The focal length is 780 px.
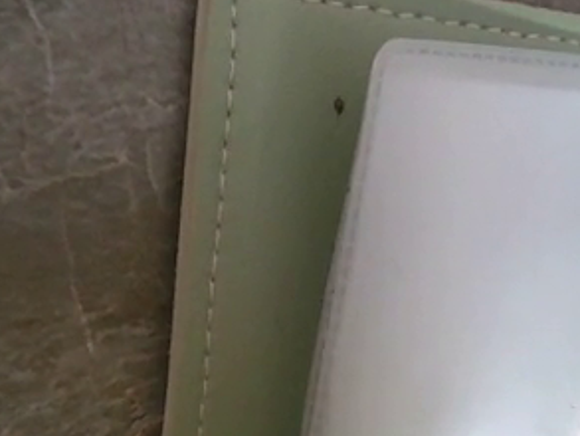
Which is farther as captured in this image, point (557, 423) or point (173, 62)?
point (557, 423)

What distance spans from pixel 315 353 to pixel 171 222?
25 millimetres

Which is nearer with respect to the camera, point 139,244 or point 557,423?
point 139,244

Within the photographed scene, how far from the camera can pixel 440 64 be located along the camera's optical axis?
0.090 m

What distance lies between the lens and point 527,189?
99mm

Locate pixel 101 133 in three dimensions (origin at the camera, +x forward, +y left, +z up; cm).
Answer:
(8.0, 1.9, 0.8)

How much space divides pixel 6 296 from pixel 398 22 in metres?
0.052

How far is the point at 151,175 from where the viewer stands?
0.084m

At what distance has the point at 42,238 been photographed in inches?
3.17

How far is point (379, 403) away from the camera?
9.8 cm

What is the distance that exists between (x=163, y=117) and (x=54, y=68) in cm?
1.2

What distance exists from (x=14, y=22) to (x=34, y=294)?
27mm

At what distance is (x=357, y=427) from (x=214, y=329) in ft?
0.076

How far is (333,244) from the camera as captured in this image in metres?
0.094

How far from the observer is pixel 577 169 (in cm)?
10.2

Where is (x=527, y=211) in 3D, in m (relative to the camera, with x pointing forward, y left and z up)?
(0.100, -0.031, 0.001)

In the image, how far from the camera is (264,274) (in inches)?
3.61

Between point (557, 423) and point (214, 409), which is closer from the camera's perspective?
point (214, 409)

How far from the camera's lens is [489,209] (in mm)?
98

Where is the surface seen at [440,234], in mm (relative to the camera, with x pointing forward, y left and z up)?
(95, -18, -2)

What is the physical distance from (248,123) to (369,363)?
34 mm
